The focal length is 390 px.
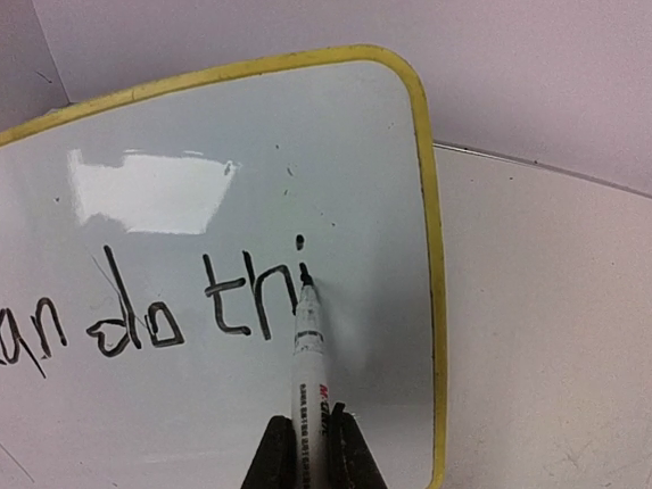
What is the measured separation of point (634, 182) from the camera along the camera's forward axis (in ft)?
1.270

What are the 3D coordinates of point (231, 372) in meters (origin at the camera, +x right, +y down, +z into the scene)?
(-0.035, 0.048, 0.137)

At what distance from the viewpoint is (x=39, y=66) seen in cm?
58.2

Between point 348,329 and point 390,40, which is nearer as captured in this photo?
point 348,329

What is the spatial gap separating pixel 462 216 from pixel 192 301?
28.1 centimetres

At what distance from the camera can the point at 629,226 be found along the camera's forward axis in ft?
1.073

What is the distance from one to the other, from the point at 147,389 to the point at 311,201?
0.098m

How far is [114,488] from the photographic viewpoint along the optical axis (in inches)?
5.98

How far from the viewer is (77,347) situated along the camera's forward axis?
0.429 feet

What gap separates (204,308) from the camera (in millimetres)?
130

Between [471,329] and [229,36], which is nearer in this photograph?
[471,329]

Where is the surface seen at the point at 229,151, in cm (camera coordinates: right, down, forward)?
(-3.0, -2.9, 11.8)

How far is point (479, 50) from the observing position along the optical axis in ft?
1.199

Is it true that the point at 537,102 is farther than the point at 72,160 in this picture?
Yes

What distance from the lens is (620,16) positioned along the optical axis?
0.269 metres

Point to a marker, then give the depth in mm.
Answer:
(308, 359), 103 mm
